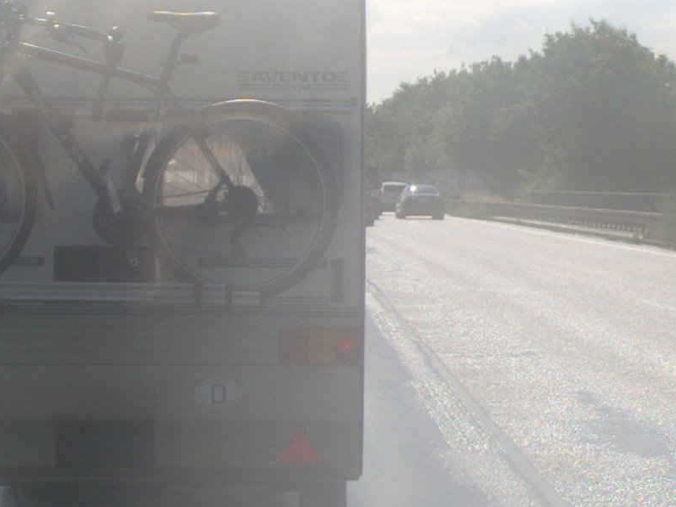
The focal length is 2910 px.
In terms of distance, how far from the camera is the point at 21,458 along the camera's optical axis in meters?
10.8

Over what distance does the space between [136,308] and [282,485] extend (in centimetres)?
100

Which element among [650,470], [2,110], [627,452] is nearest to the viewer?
[2,110]

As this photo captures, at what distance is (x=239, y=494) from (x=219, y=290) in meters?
1.20

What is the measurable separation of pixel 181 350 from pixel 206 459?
42cm

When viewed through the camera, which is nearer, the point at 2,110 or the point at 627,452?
the point at 2,110

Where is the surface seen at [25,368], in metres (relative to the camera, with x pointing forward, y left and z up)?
(10.65, 1.14, -0.42)

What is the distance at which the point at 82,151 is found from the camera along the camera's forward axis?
1058cm

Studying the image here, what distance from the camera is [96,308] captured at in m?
10.3

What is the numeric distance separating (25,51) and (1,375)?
1184 mm

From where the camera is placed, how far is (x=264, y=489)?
35.7 feet

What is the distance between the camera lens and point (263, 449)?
1072 centimetres

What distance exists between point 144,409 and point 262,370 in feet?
1.56

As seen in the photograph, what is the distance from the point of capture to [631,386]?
21.3 metres

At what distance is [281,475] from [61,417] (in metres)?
0.84

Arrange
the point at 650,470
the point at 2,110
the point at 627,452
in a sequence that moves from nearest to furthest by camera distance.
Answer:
the point at 2,110
the point at 650,470
the point at 627,452

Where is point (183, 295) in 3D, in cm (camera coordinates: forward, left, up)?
(1029, 55, -15)

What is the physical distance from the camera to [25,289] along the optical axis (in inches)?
419

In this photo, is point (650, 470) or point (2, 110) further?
point (650, 470)

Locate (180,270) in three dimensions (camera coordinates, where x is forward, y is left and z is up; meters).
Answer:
(10.59, 0.57, -0.06)

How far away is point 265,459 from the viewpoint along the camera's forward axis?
10.8 metres

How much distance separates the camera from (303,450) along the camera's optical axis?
35.3 feet
